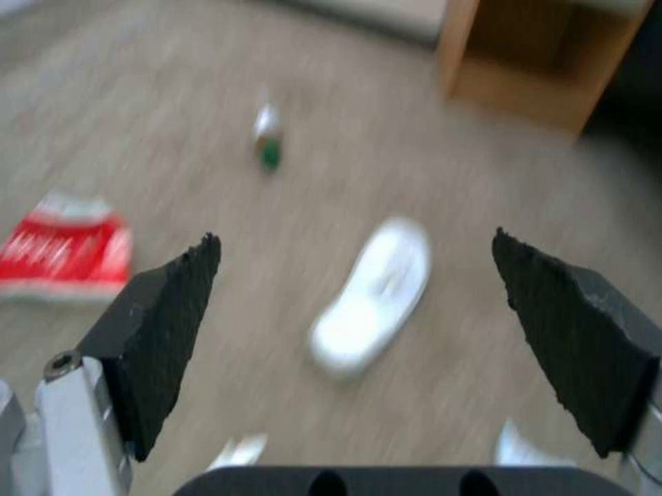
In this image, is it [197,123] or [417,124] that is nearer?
[197,123]

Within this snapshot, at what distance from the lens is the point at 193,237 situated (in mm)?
536

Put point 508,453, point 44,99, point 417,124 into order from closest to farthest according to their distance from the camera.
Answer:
1. point 508,453
2. point 44,99
3. point 417,124

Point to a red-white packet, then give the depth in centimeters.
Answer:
(65,251), 44.1 centimeters

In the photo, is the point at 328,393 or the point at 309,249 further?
the point at 309,249

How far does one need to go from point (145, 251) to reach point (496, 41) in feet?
3.848

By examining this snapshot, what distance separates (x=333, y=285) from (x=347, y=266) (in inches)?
1.63

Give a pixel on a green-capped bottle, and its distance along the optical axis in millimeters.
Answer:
[267, 138], 643 millimeters

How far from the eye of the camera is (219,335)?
447mm

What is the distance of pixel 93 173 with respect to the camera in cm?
57.6

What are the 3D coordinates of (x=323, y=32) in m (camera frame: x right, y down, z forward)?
(-0.031, -0.544, 1.121)

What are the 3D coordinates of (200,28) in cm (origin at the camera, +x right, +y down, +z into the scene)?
(-39.1, -48.8, 98.4)

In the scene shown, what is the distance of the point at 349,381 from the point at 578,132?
3.061 feet

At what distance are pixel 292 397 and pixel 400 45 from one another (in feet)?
3.446

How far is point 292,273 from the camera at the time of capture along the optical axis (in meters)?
0.528

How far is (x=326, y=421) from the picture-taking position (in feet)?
1.334

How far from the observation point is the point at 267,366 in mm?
435

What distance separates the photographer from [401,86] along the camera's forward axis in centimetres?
98.6

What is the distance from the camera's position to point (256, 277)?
1.676 feet
